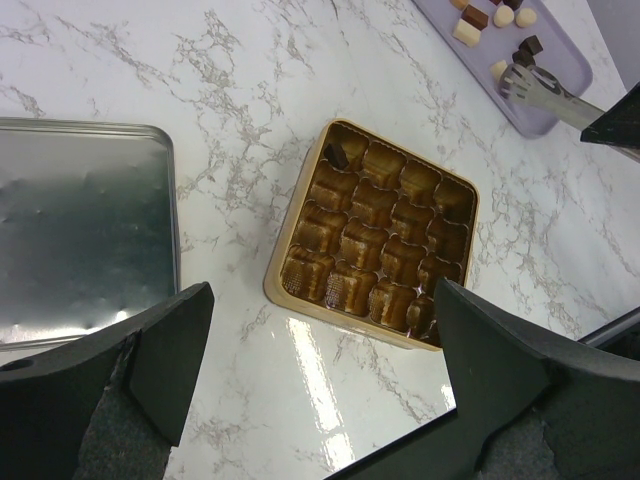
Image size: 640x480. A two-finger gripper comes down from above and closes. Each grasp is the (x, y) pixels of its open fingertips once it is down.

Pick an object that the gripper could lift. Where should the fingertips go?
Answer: [[447, 23], [477, 50]]

